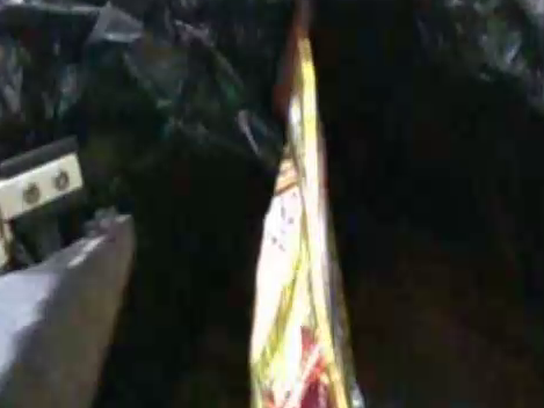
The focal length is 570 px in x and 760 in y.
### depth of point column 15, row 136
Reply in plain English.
The z-distance from the camera to point column 15, row 136 is 19.8cm.

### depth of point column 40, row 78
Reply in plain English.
The z-distance from the camera to point column 40, row 78 is 19.8cm.

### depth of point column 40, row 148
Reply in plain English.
The z-distance from the camera to point column 40, row 148 is 20.1cm.

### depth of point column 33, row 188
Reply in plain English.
The z-distance from the camera to point column 33, row 188 is 19.6cm.

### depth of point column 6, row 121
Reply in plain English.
The z-distance from the camera to point column 6, row 121 is 19.3cm.

